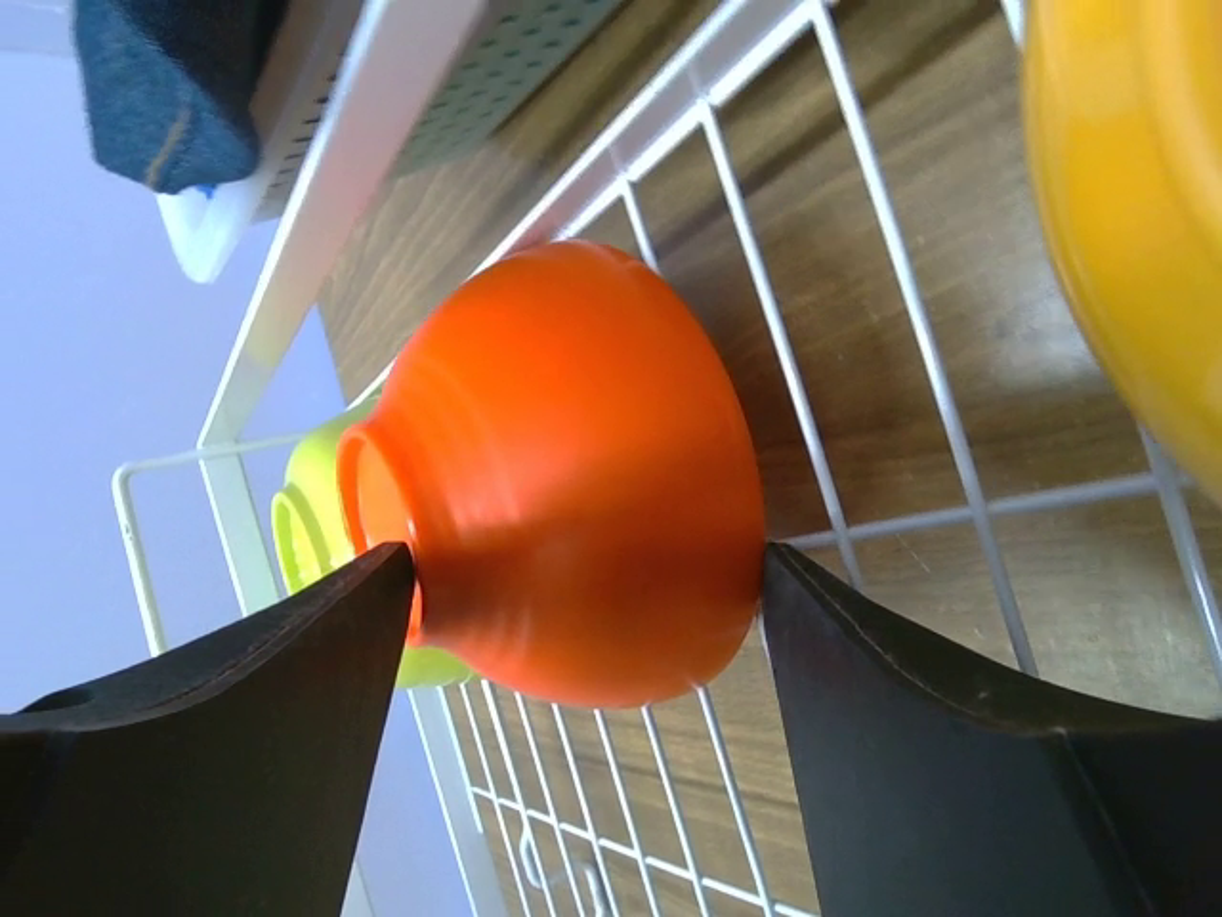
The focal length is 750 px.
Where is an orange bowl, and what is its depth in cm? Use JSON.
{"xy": [554, 447], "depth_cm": 13.5}
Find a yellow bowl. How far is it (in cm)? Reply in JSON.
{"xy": [312, 539], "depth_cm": 23.2}
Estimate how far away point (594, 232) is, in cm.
24.0
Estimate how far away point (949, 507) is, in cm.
16.6
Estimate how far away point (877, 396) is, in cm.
17.4
